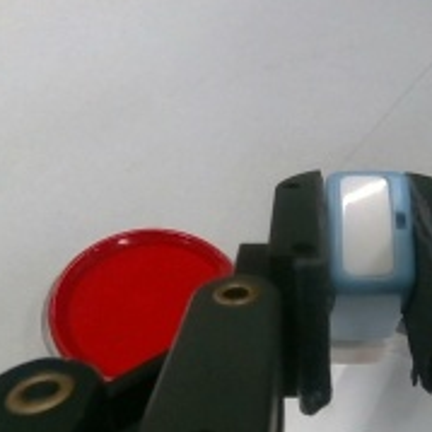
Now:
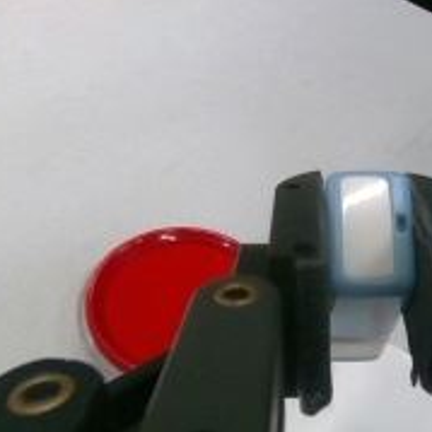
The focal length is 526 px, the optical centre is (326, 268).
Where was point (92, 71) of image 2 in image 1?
[48, 70]
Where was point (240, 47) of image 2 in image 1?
[200, 33]
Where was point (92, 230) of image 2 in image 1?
[55, 237]
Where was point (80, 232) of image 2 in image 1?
[43, 240]
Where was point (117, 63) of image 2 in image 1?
[72, 61]
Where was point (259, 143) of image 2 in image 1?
[223, 134]
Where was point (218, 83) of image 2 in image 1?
[178, 73]
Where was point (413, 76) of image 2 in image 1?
[381, 50]
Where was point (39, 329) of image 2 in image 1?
[5, 342]
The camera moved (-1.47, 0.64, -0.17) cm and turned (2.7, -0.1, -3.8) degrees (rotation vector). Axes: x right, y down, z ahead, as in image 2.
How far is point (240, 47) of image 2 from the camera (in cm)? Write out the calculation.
In image 1: (200, 33)
Lens distortion: small
With the camera's turn undone = (200, 33) rotated by (-2.7, 0.1, 3.8) degrees = (218, 55)
Parallax in x = 218 − 240 = -22 px
Pixels from centre = 218 − 326 = -108 px
Depth = (focal length × move right − pixels from centre × move ahead) / parallax = (526 × (-1.47) − (-108) × (-0.17)) / (-22) = (-773.22 − 18.36) / (-22) = -791.58 / (-22) = 36.0 cm
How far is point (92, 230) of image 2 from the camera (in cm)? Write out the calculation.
In image 1: (55, 237)
Lens distortion: small
With the camera's turn undone = (55, 237) rotated by (-2.7, 0.1, 3.8) degrees = (59, 244)
Parallax in x = 59 − 92 = -33 px
Pixels from centre = 59 − 326 = -267 px
Depth = (focal length × move right − pixels from centre × move ahead) / parallax = (526 × (-1.47) − (-267) × (-0.17)) / (-33) = (-773.22 − 45.39) / (-33) = -818.61 / (-33) = 24.8 cm
